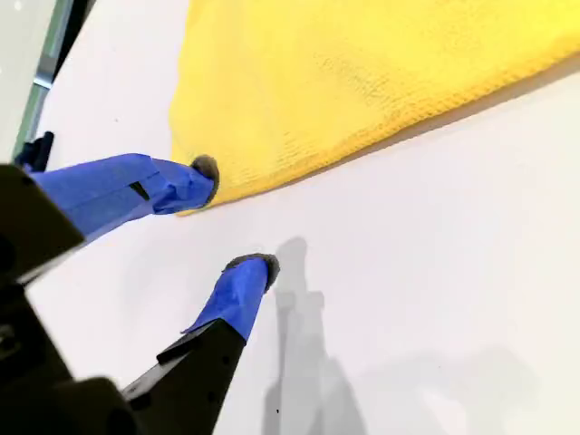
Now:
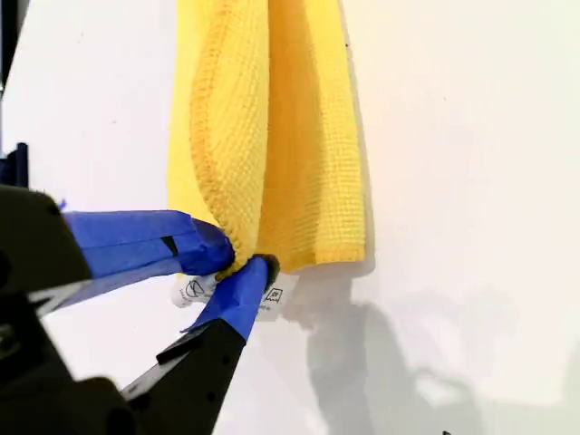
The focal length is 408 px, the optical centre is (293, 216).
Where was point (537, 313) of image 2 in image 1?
[319, 296]
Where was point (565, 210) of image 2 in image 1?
[345, 222]
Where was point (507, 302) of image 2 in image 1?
[305, 287]
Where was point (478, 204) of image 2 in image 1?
[302, 215]
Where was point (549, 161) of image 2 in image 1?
[344, 188]
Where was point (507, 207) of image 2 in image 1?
[317, 218]
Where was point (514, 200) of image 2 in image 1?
[321, 213]
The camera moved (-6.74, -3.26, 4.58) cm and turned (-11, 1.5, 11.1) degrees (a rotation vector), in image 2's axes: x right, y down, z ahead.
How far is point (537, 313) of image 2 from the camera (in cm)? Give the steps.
Match in image 1: (319, 296)
Lens distortion: small
With the camera's turn undone = (319, 296) rotated by (11, -1.5, -11.1) degrees = (315, 212)
Parallax in x = 315 - 537 = -222 px
Pixels from centre = 315 - 293 = 22 px
Depth = (focal length * move right - pixels from centre * move ahead) / parallax = (408 * (-6.74) - 22 * 4.58) / (-222) = (-2749.92 - 100.76) / (-222) = -2850.68 / (-222) = 12.8 cm
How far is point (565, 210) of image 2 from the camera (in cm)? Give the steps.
Match in image 1: (345, 222)
Lens distortion: small
With the camera's turn undone = (345, 222) rotated by (11, -1.5, -11.1) degrees = (328, 134)
Parallax in x = 328 - 565 = -237 px
Pixels from centre = 328 - 293 = 35 px
Depth = (focal length * move right - pixels from centre * move ahead) / parallax = (408 * (-6.74) - 35 * 4.58) / (-237) = (-2749.92 - 160.3) / (-237) = -2910.22 / (-237) = 12.3 cm
